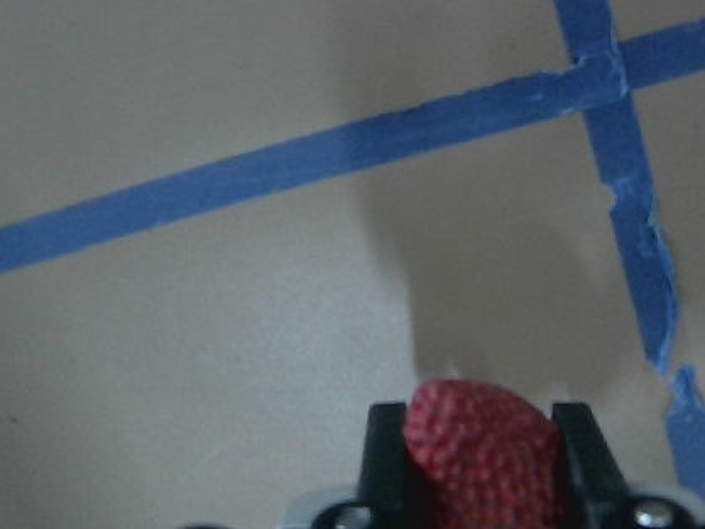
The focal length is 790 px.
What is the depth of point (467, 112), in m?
0.15
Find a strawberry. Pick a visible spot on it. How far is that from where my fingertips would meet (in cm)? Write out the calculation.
Where the fingertips would meet: at (479, 452), depth ≈ 16.0 cm
Strawberry: at (482, 447), depth ≈ 13.4 cm
Forward = object depth - fingertip depth = 13.4 - 16.0 = -2.6 cm
Right of the fingertips ≈ -0.1 cm
Down from the fingertips ≈ -1.0 cm
Total distance = √(forward² + right² + down²) = √((-2.6)² + (-0.1)² + (-1.0)²) = 2.8 cm
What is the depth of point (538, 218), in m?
0.16
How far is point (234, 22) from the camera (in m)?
0.16
